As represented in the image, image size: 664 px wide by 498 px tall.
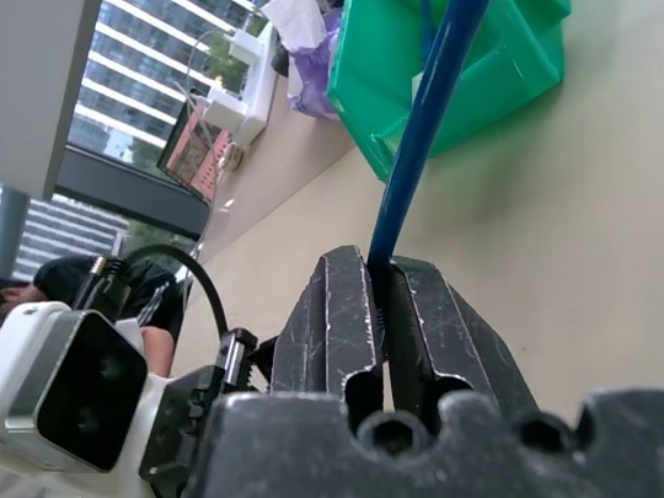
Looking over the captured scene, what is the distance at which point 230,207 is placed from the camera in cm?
68.1

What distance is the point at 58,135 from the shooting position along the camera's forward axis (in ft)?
2.980

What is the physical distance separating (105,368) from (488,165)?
20.5 cm

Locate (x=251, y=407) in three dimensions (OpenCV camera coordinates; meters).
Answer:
(-0.009, 0.017, 0.052)

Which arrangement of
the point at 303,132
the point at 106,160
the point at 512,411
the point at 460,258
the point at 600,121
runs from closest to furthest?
the point at 512,411, the point at 600,121, the point at 460,258, the point at 303,132, the point at 106,160

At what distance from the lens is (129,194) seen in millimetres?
1065

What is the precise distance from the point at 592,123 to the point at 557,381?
113 millimetres

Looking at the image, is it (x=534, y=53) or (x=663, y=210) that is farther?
(x=534, y=53)

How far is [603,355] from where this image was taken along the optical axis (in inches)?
6.83

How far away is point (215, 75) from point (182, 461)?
25.76 inches

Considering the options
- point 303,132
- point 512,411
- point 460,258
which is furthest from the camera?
point 303,132

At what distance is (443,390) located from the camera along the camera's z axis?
64mm

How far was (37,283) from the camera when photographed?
1.171m

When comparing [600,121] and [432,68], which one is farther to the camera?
[600,121]

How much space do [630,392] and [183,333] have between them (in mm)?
702

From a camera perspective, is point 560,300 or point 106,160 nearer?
point 560,300

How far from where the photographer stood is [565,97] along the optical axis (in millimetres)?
231

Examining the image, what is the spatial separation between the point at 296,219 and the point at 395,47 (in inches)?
7.33

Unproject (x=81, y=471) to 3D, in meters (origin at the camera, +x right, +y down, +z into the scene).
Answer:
(-0.077, 0.069, 0.149)

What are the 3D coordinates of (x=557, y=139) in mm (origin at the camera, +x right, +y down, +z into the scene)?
(105, -51, 226)

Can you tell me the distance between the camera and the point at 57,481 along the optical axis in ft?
0.505

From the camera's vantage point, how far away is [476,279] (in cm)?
23.9

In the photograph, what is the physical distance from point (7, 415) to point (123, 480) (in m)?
0.051
